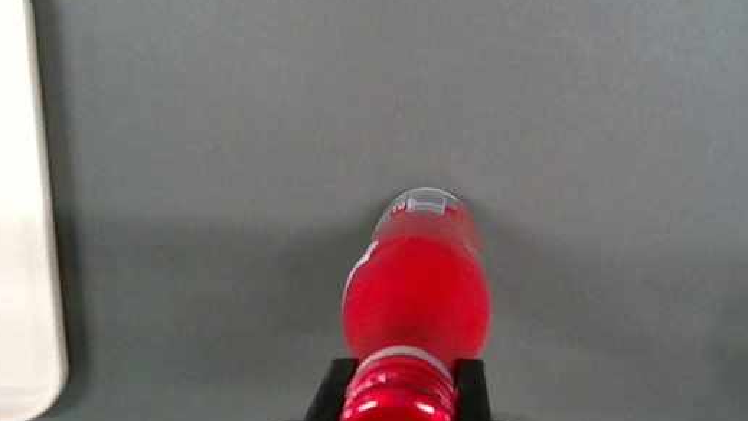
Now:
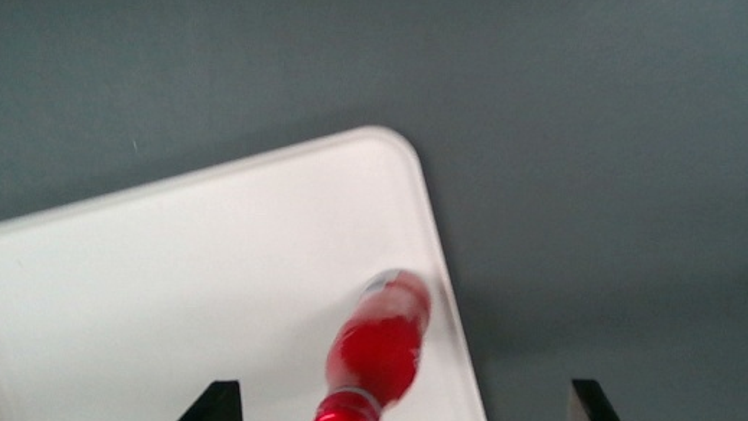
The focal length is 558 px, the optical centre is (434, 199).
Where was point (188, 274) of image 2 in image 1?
out of view
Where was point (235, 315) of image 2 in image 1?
out of view
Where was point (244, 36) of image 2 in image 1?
out of view
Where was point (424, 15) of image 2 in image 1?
out of view
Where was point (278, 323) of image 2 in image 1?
out of view
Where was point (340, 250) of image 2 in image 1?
out of view
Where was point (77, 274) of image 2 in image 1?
out of view
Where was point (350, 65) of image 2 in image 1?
out of view
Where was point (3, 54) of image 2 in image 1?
out of view
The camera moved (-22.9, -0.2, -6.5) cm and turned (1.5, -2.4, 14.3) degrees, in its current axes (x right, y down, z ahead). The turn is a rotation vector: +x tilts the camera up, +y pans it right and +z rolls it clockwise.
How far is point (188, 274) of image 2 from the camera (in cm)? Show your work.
Same point in image 1: out of view, so can't triangulate
Depth by eye: about 35.1 cm
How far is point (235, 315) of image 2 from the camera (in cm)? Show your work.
Same point in image 1: out of view, so can't triangulate
Depth by eye: about 35.6 cm
